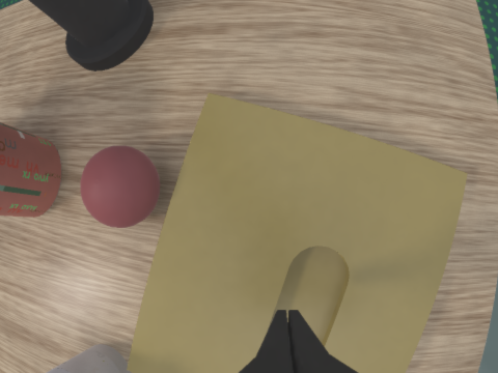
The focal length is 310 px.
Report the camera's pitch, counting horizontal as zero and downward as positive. About 80°
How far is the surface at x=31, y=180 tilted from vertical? About 0°
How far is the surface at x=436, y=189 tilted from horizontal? About 0°
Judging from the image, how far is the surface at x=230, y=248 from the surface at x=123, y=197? About 7.3 centimeters
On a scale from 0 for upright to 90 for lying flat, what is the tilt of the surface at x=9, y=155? About 0°
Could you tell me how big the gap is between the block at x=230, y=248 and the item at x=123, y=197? About 0.9 centimeters
